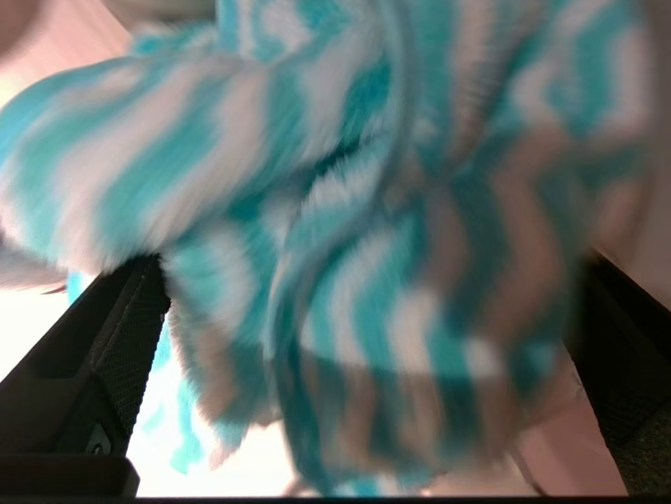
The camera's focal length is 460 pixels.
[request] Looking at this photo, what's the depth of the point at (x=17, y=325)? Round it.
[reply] I'd estimate 25 cm.
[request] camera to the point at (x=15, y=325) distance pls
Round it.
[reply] I'd estimate 25 cm.
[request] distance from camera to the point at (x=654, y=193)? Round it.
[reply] It's 19 cm away.
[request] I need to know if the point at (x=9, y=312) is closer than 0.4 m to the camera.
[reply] yep
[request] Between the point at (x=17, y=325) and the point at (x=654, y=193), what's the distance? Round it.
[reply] It comes to 32 cm.
